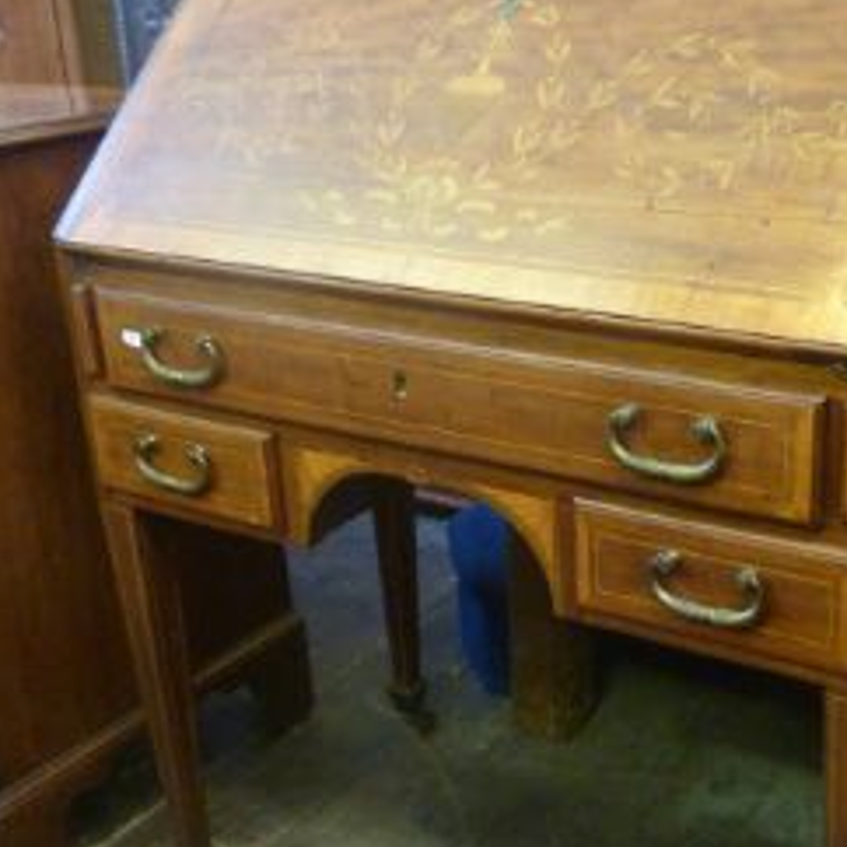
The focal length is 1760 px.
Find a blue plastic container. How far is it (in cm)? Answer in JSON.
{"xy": [481, 593], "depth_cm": 252.4}
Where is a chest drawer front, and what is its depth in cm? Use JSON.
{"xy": [484, 400], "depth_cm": 153.7}
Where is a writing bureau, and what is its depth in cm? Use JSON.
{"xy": [593, 299], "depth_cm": 145.7}
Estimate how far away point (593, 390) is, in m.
1.476
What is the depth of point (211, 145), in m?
1.714
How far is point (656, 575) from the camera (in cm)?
150.6
